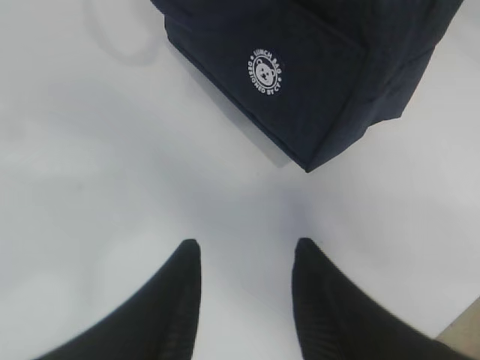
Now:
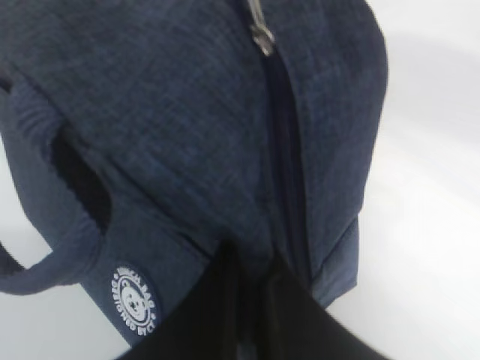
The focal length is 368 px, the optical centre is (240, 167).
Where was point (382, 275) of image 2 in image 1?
[414, 130]
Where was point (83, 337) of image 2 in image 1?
[211, 135]
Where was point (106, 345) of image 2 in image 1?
[227, 142]
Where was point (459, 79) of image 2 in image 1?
out of view
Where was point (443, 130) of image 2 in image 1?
out of view
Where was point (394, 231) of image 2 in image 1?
[428, 104]
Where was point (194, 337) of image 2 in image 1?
on the gripper
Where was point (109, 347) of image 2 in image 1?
[229, 143]
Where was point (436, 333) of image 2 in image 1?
[441, 168]
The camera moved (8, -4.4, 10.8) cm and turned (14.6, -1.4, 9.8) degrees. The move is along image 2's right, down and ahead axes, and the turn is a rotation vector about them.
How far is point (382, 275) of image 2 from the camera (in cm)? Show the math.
Same point in image 1: (414, 130)
Lens distortion: small
Without the rotation = (414, 130) rotated by (-14.6, 1.4, -9.8) degrees = (424, 194)
Disparity in y = 194 − 275 = -81 px
Pixels from centre = 194 − 167 = 27 px
Depth = (focal length × move down − pixels from centre × move ahead) / disparity = (368 × (-4.4) − 27 × 10.8) / (-81) = (-1619.2 − 291.6) / (-81) = -1910.8 / (-81) = 23.6 cm
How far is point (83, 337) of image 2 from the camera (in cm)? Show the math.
Same point in image 1: (211, 135)
Lens distortion: small
Without the rotation = (211, 135) rotated by (-14.6, 1.4, -9.8) degrees = (223, 234)
Disparity in x = 223 − 83 = 140 px
Pixels from centre = 223 − 240 = -17 px
Depth = (focal length × move right − pixels from centre × move ahead) / disparity = (368 × 8 − (-17) × 10.8) / 140 = (2944 − (-183.6)) / 140 = 3127.6 / 140 = 22.3 cm
